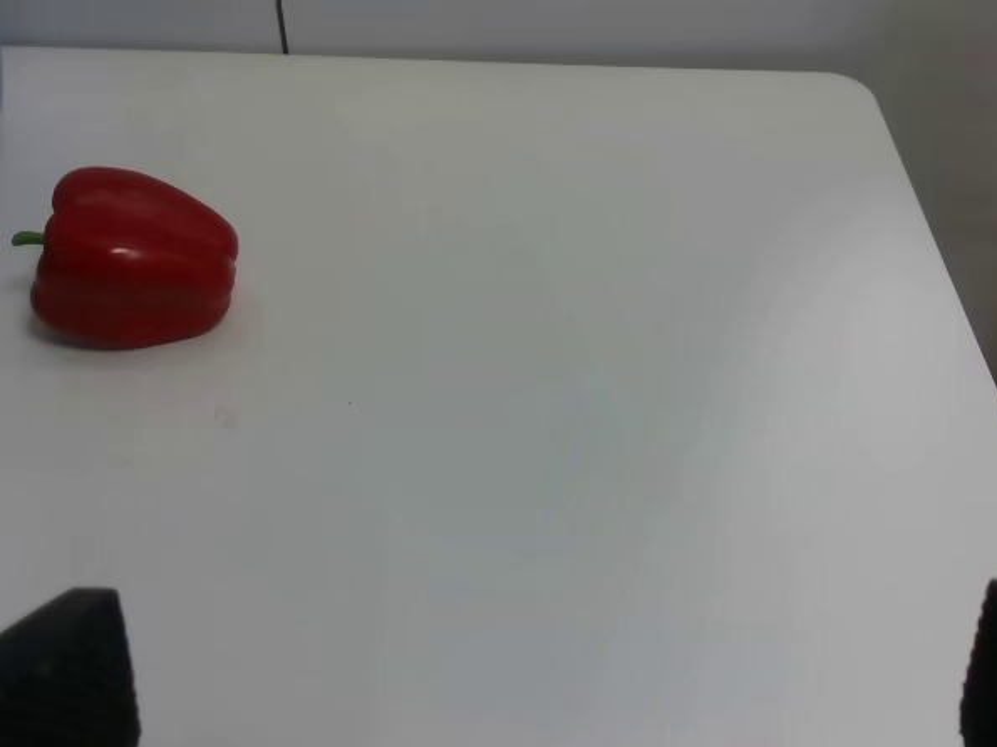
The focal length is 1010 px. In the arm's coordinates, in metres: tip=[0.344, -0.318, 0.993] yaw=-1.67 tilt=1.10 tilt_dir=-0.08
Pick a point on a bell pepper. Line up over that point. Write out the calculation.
Bell pepper: at (136, 268)
Going straight down, the gripper lands: below the image
Offset right in the image ~ -0.187 m
Offset up in the image ~ 0.291 m
Image right, in the arm's axes = (cos(yaw), sin(yaw)) = (cos(-1.67), sin(-1.67)) = (-0.099, -0.995)
Image up, in the arm's axes = (-sin(yaw), cos(yaw)) = (0.995, -0.099)
Move = offset right * image right + offset up * image up = -0.187 * (-0.099, -0.995) + 0.291 * (0.995, -0.099) = (0.308, 0.157) m
New position = tip + move = (0.344, -0.318) + (0.308, 0.157) = (0.652, -0.161) m
Length of the move = sqrt(0.308**2 + 0.157**2) = 0.346 m
Already lined up (within 0.02 m)? 0.346 >= 0.02, so no
